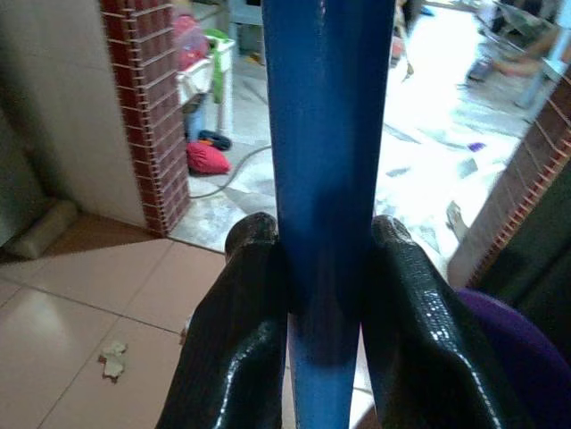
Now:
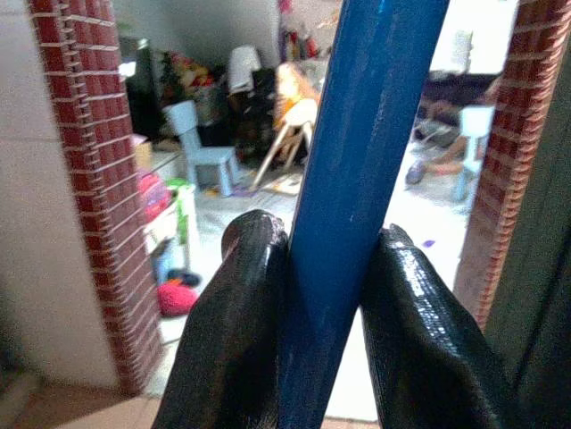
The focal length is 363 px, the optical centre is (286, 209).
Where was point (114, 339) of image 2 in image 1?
[143, 180]
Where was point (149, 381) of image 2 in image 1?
[175, 226]
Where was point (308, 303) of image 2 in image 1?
moved
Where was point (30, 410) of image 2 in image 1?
[70, 231]
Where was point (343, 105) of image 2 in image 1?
moved
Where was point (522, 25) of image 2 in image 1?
out of view
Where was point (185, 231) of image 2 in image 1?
[221, 88]
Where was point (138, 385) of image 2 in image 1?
[165, 228]
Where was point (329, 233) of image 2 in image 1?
moved
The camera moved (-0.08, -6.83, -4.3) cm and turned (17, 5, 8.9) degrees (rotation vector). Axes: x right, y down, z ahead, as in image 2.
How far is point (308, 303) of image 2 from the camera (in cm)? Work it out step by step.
In image 1: it moved, so can't triangulate
Depth ≈ 8.4 cm
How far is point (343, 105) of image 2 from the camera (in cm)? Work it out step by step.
In image 1: it moved, so can't triangulate
Depth ≈ 7.1 cm
